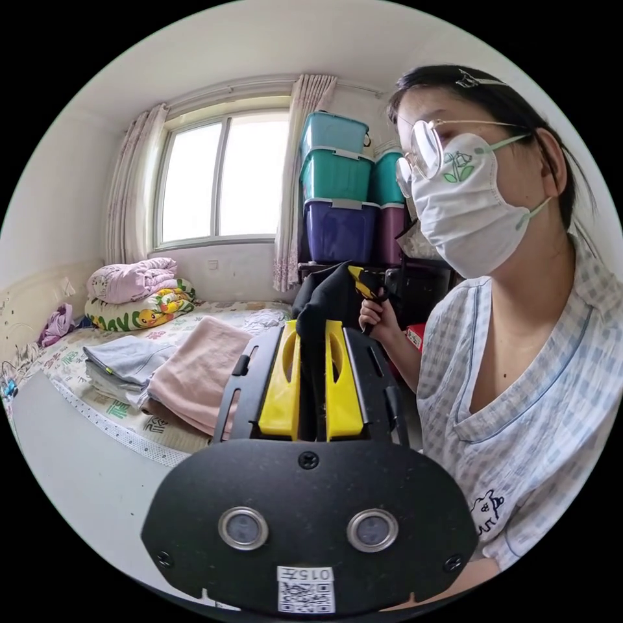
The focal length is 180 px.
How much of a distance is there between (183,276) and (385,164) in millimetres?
1839

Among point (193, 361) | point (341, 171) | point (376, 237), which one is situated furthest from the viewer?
point (376, 237)

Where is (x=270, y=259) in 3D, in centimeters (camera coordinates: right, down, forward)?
(-37.2, -50.2, 152.2)

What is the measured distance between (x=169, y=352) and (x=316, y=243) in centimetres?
89.8

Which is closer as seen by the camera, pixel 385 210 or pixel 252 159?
pixel 385 210

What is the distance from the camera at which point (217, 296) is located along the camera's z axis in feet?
5.136

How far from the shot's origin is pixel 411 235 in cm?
72.7

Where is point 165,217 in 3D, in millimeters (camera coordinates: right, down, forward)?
(-1645, -1103, 1427)

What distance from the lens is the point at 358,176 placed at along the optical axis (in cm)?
83.1

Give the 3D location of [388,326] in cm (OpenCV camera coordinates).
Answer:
(16.3, 2.0, 37.6)

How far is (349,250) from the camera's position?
3.174ft

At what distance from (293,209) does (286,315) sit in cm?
80.2

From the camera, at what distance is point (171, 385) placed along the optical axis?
0.387 metres

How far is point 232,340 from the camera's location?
561 mm

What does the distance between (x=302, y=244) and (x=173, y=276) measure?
1.091m

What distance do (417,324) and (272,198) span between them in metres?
1.624

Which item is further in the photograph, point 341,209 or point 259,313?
point 259,313

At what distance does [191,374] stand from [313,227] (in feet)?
2.887

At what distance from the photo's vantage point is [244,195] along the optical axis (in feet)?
4.787

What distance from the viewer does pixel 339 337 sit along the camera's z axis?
0.103 metres

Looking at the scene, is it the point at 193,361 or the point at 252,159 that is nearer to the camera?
the point at 193,361

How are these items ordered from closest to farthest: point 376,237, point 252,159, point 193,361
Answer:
point 193,361, point 376,237, point 252,159

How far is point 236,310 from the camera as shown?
138.2 cm
